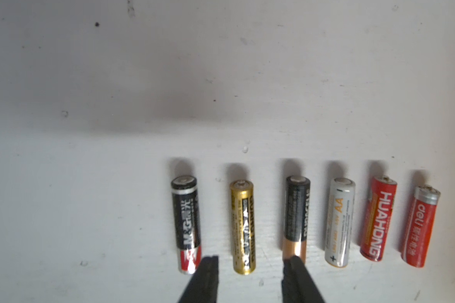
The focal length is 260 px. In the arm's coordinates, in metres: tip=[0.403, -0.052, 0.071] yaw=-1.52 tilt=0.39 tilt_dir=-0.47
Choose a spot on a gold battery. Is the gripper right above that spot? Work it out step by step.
Gold battery: at (243, 227)
Spot straight below the gripper: (236, 209)
Error right in the picture ≈ 0.003 m
Error up in the picture ≈ -0.010 m
Picture right, in the arm's axes = (cos(yaw), sin(yaw)) = (cos(-1.52), sin(-1.52)) = (0.051, -0.999)
Picture up, in the arm's axes = (-sin(yaw), cos(yaw)) = (0.999, 0.051)
Move = error right * picture right + error up * picture up = 0.003 * (0.051, -0.999) + (-0.010) * (0.999, 0.051) = (-0.010, -0.004) m
New position = tip + move = (0.403, -0.052) + (-0.010, -0.004) = (0.393, -0.056) m
Distance to move = sqrt((-0.010)^2 + (-0.004)^2) = 0.011 m
Lined up (within 0.02 m)? 0.011 < 0.02, so yes
